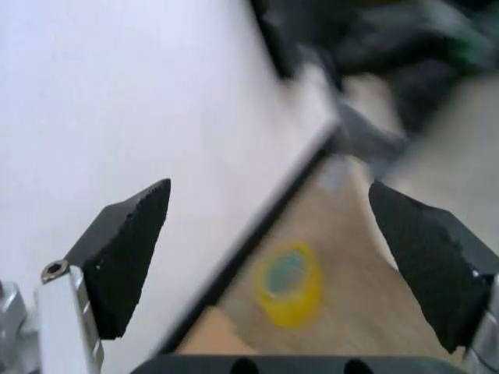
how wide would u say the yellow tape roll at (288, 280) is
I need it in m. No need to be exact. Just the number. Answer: 0.12
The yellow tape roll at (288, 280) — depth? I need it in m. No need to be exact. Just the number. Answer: 0.45
